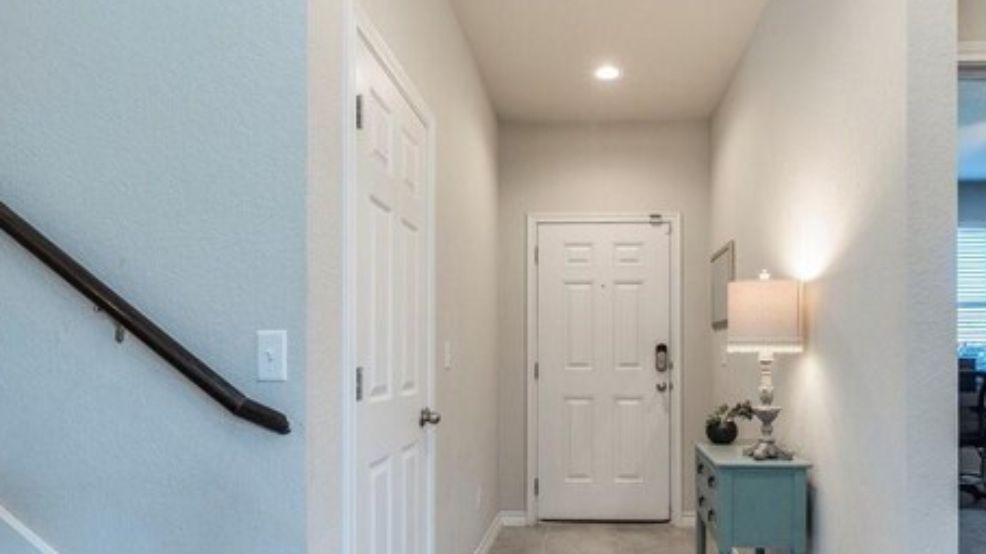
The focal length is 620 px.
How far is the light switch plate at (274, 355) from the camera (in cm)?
139.5
